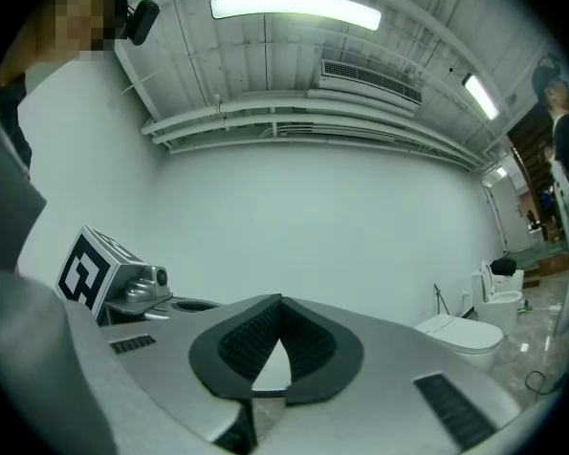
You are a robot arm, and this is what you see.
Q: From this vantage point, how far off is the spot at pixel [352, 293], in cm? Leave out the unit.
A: 105.9
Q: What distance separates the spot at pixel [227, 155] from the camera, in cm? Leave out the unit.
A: 142.8
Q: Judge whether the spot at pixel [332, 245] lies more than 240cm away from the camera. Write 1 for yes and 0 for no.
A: 0
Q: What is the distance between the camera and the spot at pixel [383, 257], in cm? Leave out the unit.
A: 115.6
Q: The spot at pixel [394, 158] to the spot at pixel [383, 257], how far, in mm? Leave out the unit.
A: 1388
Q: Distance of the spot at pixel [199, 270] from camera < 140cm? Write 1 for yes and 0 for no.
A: 1
